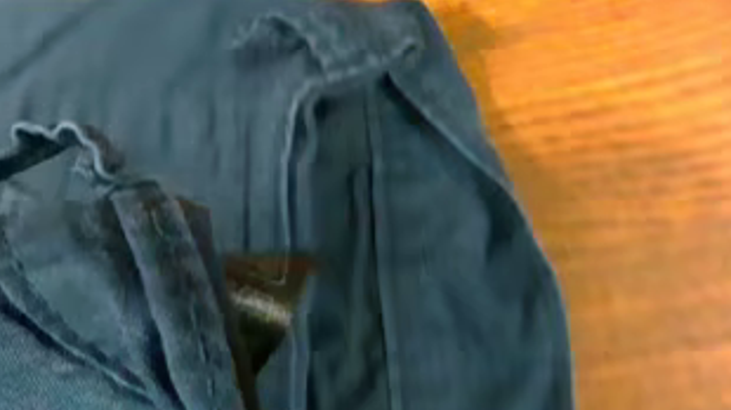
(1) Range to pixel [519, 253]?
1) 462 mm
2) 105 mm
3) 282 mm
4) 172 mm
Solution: 4
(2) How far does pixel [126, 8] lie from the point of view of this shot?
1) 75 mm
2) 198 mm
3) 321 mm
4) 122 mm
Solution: 2
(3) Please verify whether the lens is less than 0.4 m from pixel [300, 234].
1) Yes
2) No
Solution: 1
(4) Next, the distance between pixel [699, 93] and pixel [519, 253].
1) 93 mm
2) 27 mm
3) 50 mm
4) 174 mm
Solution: 3
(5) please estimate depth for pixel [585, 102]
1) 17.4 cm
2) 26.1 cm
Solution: 1
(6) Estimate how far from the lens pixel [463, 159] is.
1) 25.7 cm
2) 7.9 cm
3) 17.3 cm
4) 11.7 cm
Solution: 3
